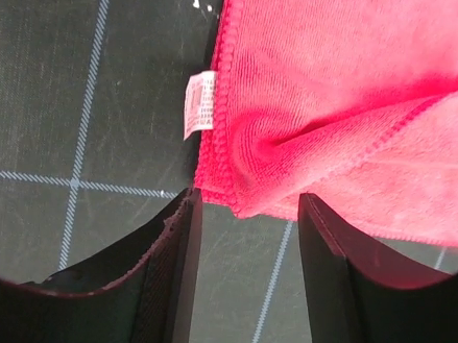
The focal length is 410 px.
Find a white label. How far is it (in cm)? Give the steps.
Position in the image: (198, 112)
Edges: (197, 130), (201, 73)
Span in pixels = √((201 - 197)² + (130 - 73)²) = 57 px
Real span ≈ 2.4 cm
Distance from the camera = focal length × real span / span in pixels = 410 × 2.4 / 57 = 17.3 cm
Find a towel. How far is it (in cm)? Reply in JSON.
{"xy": [402, 62], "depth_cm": 19.2}
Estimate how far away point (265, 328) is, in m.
0.227
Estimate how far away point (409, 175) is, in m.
0.216
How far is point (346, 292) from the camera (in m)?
0.074
